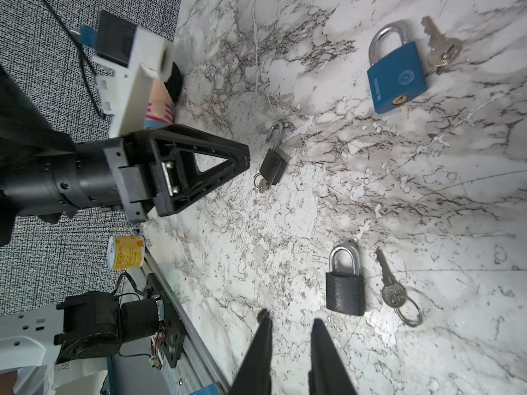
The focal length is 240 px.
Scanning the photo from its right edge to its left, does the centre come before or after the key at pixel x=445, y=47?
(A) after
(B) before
(A)
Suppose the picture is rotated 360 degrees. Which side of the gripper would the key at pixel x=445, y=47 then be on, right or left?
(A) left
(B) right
(B)
